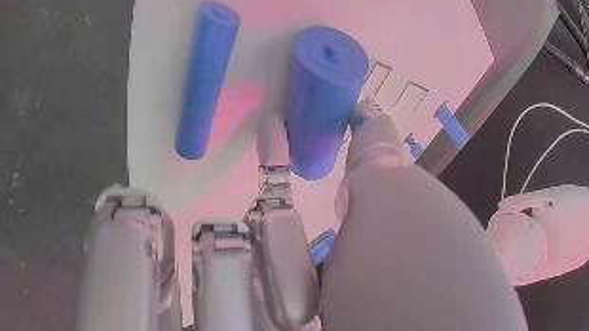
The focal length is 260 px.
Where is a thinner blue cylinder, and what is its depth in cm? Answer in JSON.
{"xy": [206, 78], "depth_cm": 7.9}
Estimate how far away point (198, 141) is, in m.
0.10
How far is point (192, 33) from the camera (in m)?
0.08
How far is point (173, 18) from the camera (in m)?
0.07
